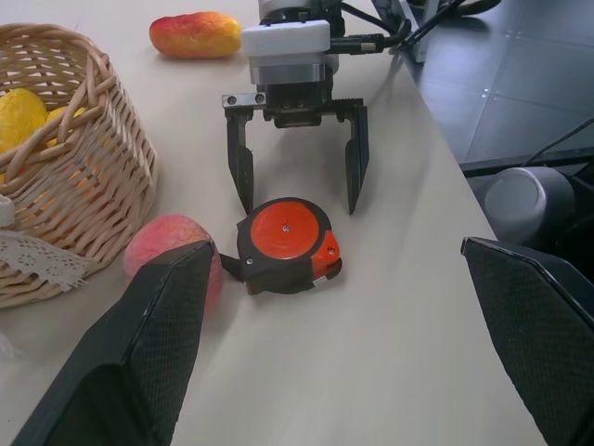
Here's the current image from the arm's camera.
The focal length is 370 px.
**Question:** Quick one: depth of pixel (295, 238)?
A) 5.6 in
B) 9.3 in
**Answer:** B

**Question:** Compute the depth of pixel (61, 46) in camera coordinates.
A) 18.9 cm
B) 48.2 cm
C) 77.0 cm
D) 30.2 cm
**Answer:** D

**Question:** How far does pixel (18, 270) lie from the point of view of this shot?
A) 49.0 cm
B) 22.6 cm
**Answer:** B

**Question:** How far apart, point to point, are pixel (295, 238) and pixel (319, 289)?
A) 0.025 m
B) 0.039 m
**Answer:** B

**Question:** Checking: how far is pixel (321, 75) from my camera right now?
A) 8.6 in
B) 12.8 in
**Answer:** A

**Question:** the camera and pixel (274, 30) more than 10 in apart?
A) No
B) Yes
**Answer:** A

